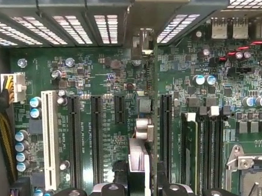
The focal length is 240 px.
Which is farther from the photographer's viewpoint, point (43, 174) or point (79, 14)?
point (43, 174)

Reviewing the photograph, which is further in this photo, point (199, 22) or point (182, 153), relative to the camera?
point (182, 153)

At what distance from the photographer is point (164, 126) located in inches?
8.08

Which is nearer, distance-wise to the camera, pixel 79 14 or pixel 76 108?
pixel 79 14

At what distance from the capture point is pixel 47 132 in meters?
0.198

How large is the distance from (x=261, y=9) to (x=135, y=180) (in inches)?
6.07

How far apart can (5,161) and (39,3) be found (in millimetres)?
157

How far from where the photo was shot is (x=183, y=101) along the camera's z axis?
0.214 meters

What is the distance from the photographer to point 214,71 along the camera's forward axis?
0.213 metres

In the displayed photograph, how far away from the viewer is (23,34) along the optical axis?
151mm

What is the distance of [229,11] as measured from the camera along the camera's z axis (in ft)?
0.582

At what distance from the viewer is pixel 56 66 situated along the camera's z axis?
0.206m

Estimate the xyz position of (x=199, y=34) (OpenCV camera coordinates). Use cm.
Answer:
(5.7, -5.3, 19.9)

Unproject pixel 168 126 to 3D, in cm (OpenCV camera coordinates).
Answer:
(3.2, 2.4, 20.4)

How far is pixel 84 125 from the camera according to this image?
0.687 feet

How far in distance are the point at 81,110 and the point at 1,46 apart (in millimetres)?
84

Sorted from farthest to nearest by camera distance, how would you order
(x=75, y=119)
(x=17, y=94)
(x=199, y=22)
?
(x=75, y=119), (x=17, y=94), (x=199, y=22)

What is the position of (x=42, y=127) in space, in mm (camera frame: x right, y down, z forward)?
(-74, 24, 193)

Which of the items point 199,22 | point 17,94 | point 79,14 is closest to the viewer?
point 79,14

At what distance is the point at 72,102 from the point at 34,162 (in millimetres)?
66

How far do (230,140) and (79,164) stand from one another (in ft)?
0.460

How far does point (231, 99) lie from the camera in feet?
0.708

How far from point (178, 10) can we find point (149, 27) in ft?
0.097
